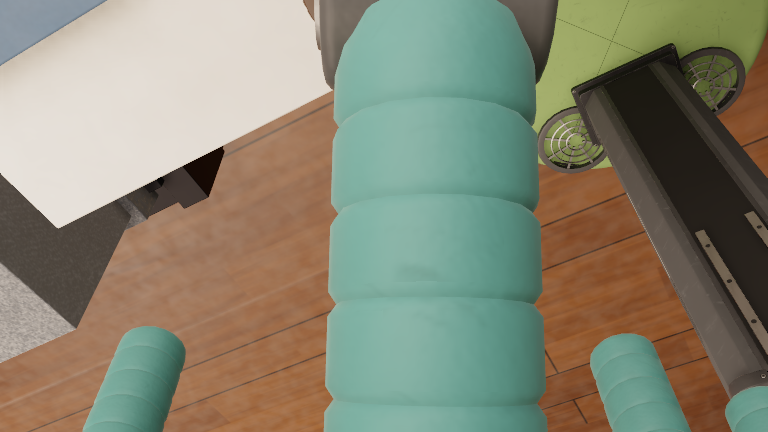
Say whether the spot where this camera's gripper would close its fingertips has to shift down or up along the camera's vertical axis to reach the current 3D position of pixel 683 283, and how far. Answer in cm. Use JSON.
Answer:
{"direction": "down", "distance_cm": 7.2}

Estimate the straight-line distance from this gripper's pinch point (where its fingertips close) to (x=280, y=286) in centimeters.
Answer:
164.5

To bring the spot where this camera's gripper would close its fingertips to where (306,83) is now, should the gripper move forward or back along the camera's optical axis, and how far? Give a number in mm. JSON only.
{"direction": "forward", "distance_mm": 354}

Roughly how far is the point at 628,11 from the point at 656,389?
1.063 meters

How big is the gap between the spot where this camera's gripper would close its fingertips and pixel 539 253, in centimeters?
8.8

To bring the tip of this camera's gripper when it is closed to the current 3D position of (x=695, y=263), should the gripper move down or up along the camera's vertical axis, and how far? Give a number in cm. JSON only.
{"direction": "down", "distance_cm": 4.9}

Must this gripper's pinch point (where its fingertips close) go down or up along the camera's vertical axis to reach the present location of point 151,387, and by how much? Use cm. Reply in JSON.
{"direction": "down", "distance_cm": 2.8}

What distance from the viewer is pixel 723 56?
1.117m

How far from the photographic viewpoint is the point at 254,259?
1.692m

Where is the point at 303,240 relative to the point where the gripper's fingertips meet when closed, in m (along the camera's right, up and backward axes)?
(-0.196, -0.054, -1.526)

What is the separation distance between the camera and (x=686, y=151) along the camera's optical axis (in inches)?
36.24

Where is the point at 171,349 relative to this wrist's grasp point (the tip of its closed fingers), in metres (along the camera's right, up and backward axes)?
(-0.045, -0.022, -0.009)

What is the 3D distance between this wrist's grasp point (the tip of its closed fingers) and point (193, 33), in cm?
37.9

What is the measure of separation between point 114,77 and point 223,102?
7.6 cm

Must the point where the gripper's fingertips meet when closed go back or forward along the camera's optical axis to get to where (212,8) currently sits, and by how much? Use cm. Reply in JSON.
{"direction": "forward", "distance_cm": 32.2}

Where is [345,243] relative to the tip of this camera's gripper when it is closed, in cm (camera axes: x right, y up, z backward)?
(-0.4, 0.3, 8.9)

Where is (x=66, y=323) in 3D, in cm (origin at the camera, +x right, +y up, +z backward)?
(-46.6, -15.8, -100.6)

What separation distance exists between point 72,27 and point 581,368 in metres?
1.754

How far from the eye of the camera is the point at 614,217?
5.311ft

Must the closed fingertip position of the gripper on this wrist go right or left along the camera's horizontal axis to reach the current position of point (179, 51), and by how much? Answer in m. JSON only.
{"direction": "left", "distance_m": 0.142}
